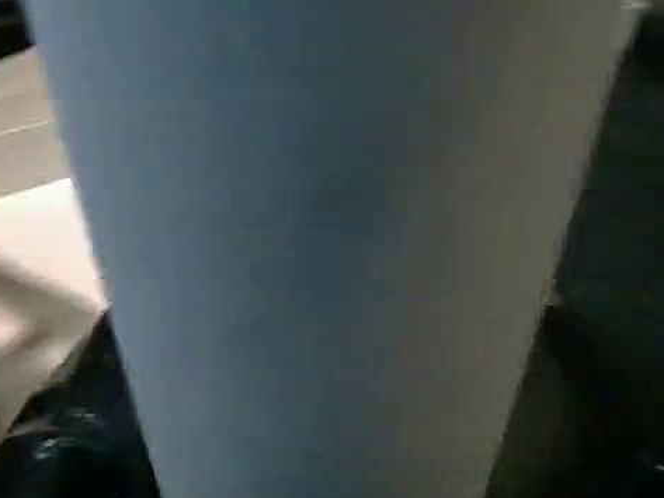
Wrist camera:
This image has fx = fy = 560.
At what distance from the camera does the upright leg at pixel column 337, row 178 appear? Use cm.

Approximately 4.2 centimetres

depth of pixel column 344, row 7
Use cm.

Approximately 3.6 centimetres

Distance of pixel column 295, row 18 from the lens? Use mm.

Approximately 37 millimetres

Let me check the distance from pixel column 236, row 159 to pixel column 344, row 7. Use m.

Approximately 0.013 metres

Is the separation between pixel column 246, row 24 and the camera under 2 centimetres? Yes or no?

No

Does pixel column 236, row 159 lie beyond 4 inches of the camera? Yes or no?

No

